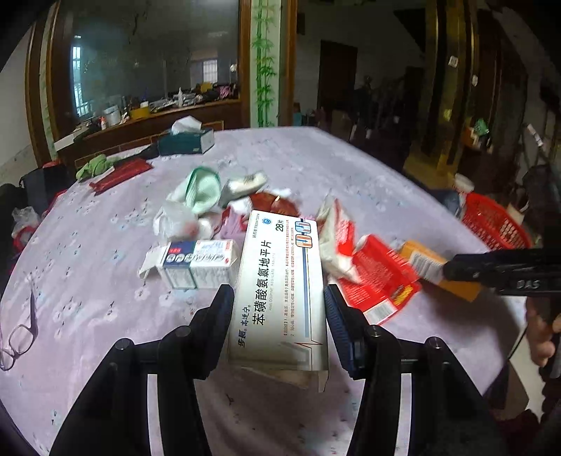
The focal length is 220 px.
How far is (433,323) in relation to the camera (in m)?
0.164

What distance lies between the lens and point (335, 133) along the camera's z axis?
3.497 m

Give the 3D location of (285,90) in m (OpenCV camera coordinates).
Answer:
(0.033, -0.825, 1.048)

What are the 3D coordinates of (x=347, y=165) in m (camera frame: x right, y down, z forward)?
(0.160, -0.159, 0.469)

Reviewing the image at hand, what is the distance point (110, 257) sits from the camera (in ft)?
0.744

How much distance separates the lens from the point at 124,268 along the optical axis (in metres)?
0.216

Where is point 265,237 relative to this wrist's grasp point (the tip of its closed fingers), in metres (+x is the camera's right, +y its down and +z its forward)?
(-0.009, -0.032, 0.011)

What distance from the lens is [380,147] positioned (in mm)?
2624

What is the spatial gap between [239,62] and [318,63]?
4.084m

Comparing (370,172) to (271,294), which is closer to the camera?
(271,294)

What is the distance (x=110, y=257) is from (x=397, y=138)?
3.366 m

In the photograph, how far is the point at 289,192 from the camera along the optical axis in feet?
1.073

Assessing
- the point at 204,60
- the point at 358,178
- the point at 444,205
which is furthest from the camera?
the point at 204,60

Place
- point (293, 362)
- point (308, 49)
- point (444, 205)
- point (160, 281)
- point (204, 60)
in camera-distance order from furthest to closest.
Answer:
1. point (308, 49)
2. point (204, 60)
3. point (444, 205)
4. point (160, 281)
5. point (293, 362)

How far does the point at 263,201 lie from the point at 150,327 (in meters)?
0.195

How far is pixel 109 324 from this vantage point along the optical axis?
15.5 cm

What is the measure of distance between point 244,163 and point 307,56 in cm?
474.9

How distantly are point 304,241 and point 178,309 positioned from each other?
0.138m

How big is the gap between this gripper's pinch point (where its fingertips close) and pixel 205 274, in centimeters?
9.4

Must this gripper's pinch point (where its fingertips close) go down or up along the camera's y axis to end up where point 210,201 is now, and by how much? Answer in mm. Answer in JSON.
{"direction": "up", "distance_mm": 73}

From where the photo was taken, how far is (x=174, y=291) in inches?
7.84

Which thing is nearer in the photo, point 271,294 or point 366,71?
point 271,294

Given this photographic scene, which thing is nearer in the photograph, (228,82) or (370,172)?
(370,172)

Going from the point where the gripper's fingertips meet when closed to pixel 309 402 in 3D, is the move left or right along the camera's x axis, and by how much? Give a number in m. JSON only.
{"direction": "right", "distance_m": 0.022}

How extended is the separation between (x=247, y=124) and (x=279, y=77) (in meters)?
0.375

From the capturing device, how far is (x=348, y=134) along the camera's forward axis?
10.649ft

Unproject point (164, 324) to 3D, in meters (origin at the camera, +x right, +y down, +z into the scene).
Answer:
(-0.107, 0.085, 0.168)
